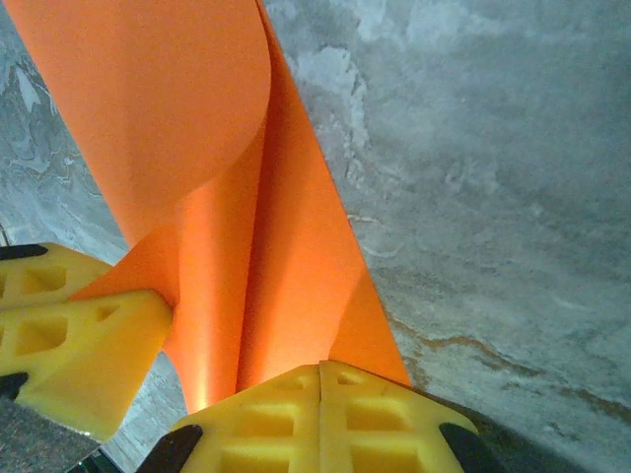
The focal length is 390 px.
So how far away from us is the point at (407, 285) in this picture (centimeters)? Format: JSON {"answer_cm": 6.9}
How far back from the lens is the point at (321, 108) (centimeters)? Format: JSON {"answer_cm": 6.8}
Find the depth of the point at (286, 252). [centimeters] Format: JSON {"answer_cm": 8.5}
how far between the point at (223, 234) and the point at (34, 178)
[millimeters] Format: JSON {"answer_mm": 184}
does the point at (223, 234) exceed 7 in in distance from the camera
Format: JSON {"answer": false}
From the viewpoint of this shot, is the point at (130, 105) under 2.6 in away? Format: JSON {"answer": false}
